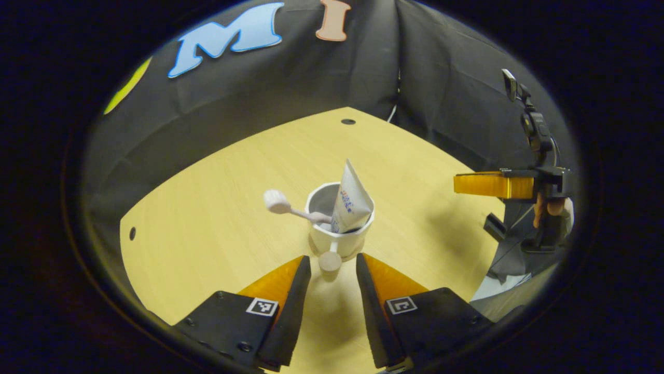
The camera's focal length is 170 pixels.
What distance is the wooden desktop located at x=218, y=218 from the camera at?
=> The depth is 290 mm.
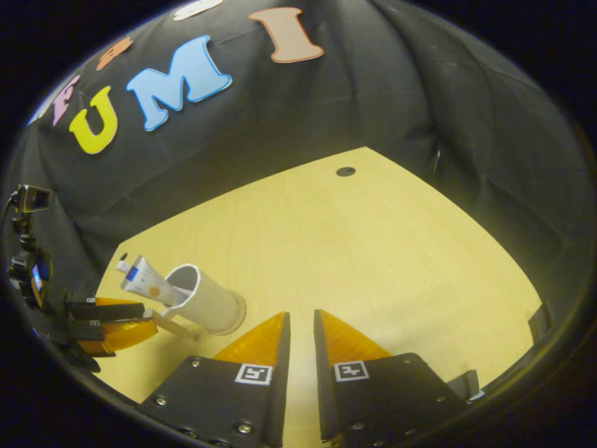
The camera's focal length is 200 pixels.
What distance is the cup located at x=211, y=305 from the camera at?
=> The depth is 211 mm.
